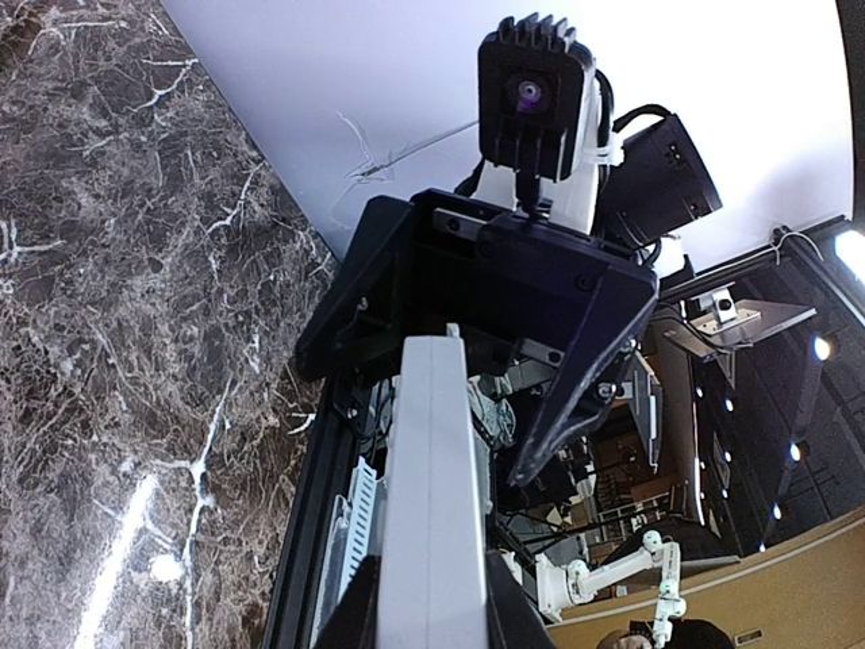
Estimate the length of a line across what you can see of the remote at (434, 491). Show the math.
Real span ≈ 1.9 cm
Endpoints: (387, 491), (479, 491)
Span in pixels = 479 − 387 = 92 px
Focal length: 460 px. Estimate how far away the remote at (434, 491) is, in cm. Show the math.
Depth = focal length × real span / span in pixels = 460 × 1.9 / 92 = 9.5 cm
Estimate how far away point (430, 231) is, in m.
0.20
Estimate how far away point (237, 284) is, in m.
0.46
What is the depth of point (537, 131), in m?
0.14
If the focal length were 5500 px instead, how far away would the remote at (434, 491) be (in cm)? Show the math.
Depth = focal length × real span / span in pixels = 5500 × 1.9 / 92 = 113.6 cm
